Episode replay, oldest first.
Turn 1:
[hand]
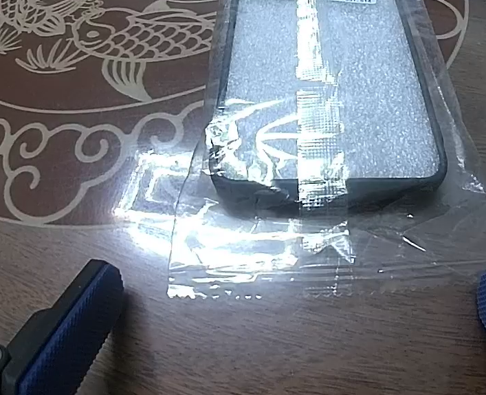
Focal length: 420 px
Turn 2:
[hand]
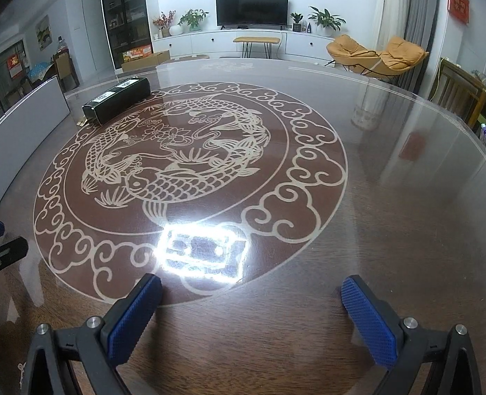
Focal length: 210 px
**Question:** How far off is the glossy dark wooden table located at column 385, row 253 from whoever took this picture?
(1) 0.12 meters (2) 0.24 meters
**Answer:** 1

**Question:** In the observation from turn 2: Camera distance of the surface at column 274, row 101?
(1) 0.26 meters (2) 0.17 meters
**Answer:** 1

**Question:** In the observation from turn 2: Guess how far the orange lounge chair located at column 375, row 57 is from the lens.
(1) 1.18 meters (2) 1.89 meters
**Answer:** 1

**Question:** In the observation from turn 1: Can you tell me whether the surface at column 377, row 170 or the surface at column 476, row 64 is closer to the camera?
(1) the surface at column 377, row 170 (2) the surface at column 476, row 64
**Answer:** 1

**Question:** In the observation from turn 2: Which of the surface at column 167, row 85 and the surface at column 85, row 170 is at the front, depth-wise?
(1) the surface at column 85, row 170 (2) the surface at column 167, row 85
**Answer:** 1

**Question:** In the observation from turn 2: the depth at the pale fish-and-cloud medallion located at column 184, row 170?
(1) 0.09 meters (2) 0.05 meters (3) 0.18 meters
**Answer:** 3

